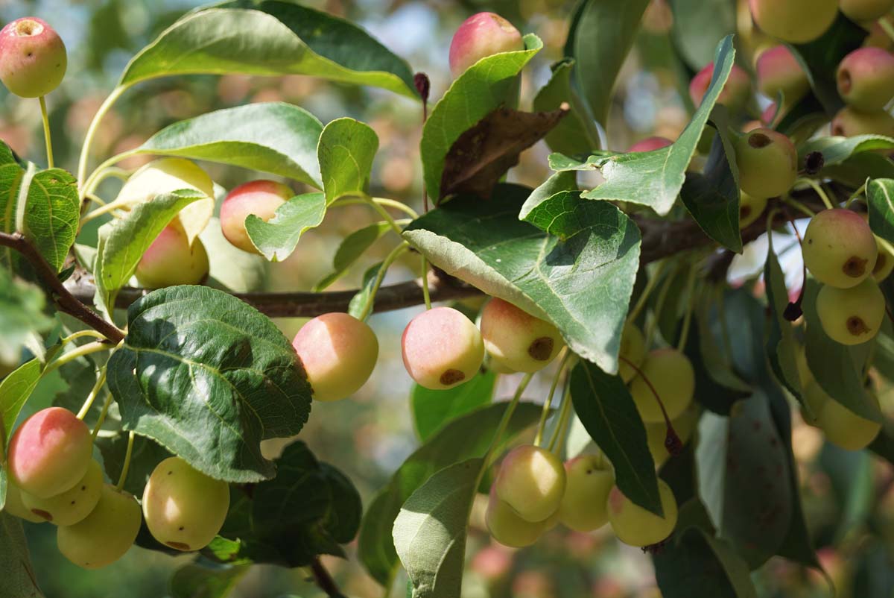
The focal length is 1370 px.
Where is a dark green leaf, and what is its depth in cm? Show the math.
Pixel: (541, 262)
Endpoints: (425, 214), (629, 296)
Apparent span = √((629 − 425)² + (296 − 214)²) = 220 px
Physical span ≈ 5.1 cm
Distance = focal length × physical span ÷ apparent span = 1370 × 5.1 ÷ 220 = 31.8 cm
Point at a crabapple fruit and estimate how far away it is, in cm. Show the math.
Pixel: (165, 180)
Endpoints: (121, 188), (207, 174)
Apparent span = √((207 − 121)² + (188 − 174)²) = 87 px
Physical span ≈ 2.5 cm
Distance = focal length × physical span ÷ apparent span = 1370 × 2.5 ÷ 87 = 39.4 cm
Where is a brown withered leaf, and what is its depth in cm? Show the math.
Pixel: (493, 148)
Endpoints: (437, 197), (567, 104)
Apparent span = √((567 − 437)² + (197 − 104)²) = 160 px
Physical span ≈ 4.4 cm
Distance = focal length × physical span ÷ apparent span = 1370 × 4.4 ÷ 160 = 37.7 cm
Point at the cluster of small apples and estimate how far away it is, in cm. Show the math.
Pixel: (568, 500)
Endpoints: (492, 490), (676, 514)
Apparent span = √((676 − 492)² + (514 − 490)²) = 186 px
Physical span ≈ 5.0 cm
Distance = focal length × physical span ÷ apparent span = 1370 × 5.0 ÷ 186 = 36.8 cm
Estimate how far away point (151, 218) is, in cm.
34.1
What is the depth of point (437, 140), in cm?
37.3
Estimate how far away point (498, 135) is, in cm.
37.4
